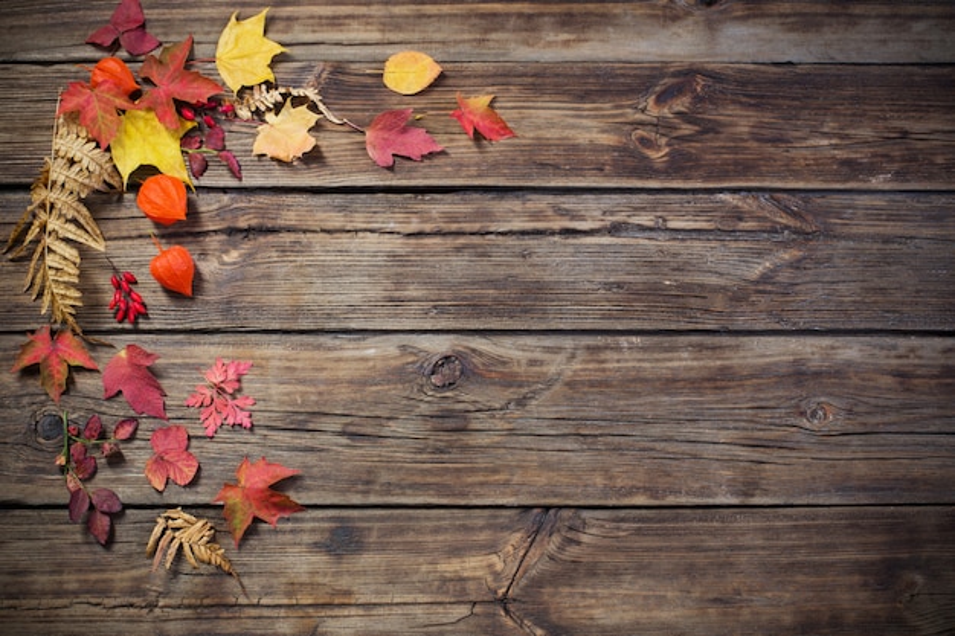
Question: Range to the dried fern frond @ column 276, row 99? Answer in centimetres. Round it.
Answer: Roughly 106cm.

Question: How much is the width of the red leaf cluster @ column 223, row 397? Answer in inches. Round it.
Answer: Roughly 2in.

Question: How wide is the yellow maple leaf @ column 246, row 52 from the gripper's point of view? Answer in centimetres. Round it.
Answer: Roughly 7cm.

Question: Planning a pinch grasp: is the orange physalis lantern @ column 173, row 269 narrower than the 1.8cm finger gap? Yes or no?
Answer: No.

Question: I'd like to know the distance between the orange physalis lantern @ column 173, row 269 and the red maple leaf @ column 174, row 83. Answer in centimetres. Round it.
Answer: Roughly 16cm.

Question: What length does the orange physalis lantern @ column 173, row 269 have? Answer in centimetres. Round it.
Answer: Roughly 6cm.

